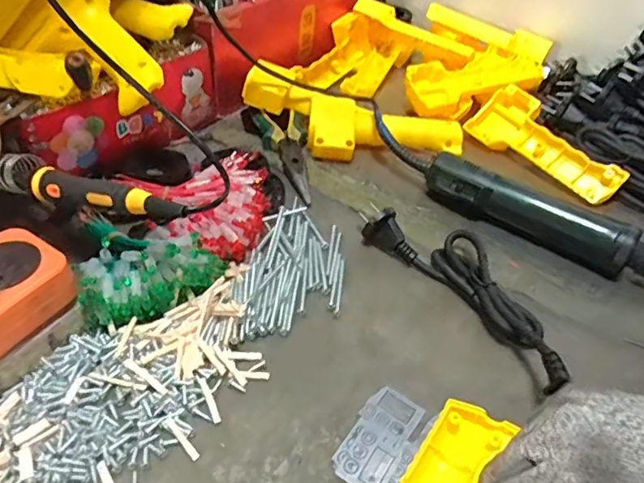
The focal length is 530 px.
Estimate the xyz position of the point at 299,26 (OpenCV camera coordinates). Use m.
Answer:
(-0.026, -0.252, 0.623)

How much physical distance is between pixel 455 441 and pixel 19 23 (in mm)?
479

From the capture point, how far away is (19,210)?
1.433 ft

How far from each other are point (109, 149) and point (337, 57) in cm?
32.0

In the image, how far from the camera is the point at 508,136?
581 millimetres

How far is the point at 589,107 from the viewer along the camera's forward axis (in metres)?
0.59

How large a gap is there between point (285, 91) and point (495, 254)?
269 millimetres

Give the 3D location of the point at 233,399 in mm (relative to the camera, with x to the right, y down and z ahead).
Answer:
(-57, 102, 342)

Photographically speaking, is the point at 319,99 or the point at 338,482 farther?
the point at 319,99

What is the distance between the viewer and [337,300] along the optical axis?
405 mm

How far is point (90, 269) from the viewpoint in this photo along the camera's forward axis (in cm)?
37.3

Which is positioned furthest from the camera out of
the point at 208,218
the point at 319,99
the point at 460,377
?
the point at 319,99

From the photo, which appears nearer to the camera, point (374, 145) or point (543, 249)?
point (543, 249)

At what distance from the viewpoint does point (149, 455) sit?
0.31 meters

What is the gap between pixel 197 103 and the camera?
54.8 cm

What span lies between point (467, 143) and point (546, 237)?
0.16 metres

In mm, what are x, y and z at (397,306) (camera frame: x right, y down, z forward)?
(58, 50, 411)

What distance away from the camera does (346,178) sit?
529mm

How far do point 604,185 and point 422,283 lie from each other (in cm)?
22.9

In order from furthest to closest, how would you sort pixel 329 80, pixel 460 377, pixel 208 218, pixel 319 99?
pixel 329 80
pixel 319 99
pixel 208 218
pixel 460 377

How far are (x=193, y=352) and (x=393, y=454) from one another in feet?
0.47

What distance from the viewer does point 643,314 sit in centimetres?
42.0

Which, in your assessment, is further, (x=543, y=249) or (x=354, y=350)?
(x=543, y=249)
